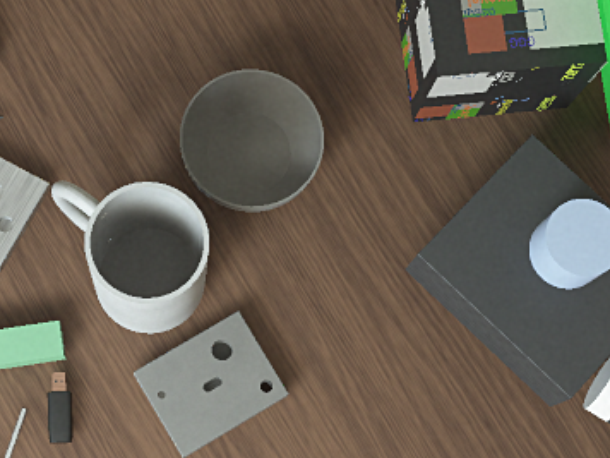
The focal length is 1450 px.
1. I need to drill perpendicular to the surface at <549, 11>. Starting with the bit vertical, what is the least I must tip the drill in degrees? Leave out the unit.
0
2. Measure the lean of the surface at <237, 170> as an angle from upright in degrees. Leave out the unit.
90
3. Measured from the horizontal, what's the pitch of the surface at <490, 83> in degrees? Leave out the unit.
90
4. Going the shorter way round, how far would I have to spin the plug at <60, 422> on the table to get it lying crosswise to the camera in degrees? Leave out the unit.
87
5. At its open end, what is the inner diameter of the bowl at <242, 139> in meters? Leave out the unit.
0.09
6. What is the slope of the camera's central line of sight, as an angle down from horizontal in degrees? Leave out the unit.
76
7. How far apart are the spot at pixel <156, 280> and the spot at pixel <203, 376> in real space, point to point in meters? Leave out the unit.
0.07
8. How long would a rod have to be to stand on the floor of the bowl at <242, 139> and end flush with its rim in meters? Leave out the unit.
0.03
